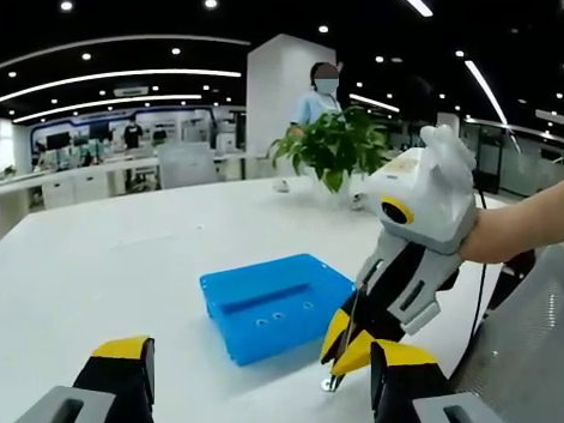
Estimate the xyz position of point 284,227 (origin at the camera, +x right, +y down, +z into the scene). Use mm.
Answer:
(6, 39, 634)

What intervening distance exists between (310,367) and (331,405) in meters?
0.05

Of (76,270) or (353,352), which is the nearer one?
(353,352)

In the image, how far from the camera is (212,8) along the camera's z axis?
7.408ft

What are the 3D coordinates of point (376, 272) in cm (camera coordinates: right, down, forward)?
(8.0, 5.1, 19.9)

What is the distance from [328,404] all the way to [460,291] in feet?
1.04

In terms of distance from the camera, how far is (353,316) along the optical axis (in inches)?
7.32

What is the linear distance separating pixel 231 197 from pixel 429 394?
0.90 m

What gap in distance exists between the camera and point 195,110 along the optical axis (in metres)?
4.61

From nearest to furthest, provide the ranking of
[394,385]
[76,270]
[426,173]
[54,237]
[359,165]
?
1. [394,385]
2. [426,173]
3. [76,270]
4. [54,237]
5. [359,165]

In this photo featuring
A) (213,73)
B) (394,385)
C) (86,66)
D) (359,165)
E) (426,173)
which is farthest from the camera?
(213,73)

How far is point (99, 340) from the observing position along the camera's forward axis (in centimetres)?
21.9

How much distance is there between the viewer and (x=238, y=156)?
2.96m

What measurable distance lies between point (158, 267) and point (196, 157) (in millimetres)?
1530

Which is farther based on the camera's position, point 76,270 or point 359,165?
point 359,165

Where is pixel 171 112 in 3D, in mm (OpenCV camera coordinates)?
(-2172, -2015, 4444)

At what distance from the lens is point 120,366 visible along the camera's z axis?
0.07 meters

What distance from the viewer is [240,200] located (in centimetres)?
88.0

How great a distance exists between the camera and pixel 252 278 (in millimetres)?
330

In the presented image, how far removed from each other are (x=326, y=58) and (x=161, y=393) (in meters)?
3.80

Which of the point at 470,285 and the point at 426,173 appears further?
the point at 470,285

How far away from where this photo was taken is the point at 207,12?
233.5cm

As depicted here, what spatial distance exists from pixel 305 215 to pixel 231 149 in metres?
2.90
